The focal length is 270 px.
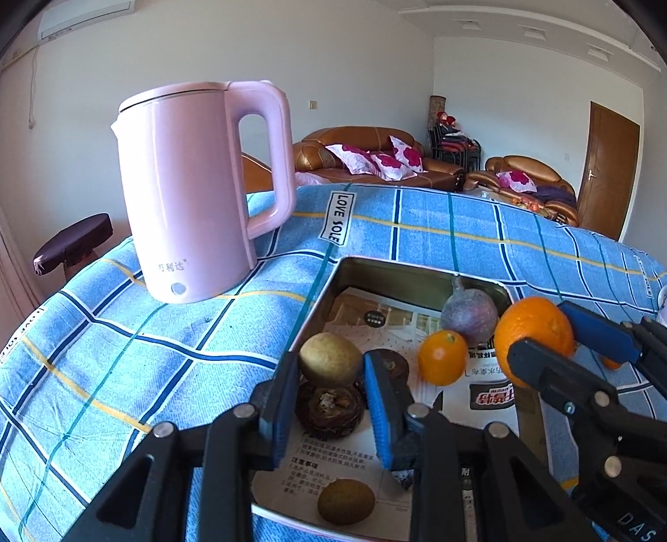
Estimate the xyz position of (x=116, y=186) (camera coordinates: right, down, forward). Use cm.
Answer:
(-152.4, -64.0, 138.8)

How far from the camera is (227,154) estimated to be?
9.01 inches

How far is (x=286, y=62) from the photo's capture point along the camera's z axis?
75.81 inches

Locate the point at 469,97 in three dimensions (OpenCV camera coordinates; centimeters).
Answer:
(210.3, -275.2, 319.1)

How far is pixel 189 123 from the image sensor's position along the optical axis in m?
0.186

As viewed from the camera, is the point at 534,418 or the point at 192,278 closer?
the point at 534,418

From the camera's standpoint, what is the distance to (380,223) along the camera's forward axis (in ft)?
1.148

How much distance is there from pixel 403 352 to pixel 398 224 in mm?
199

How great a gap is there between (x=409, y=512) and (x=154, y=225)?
29.8 cm

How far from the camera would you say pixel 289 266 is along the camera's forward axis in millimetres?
294

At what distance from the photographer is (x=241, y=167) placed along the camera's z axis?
0.837 ft

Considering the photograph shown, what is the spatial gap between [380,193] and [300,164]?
6.737ft

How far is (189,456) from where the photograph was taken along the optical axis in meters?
0.057

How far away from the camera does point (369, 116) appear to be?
288.4cm

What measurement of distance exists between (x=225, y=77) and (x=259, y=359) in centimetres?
235.8

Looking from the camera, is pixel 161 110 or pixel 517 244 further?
pixel 517 244

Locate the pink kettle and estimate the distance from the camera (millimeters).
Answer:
[193,188], 216 millimeters

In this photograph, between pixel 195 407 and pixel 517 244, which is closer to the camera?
pixel 195 407

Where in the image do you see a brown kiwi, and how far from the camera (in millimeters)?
(331, 359), 111 millimeters

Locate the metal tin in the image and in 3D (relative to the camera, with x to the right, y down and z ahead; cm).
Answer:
[385, 272], at (4.6, 0.1, 23.3)
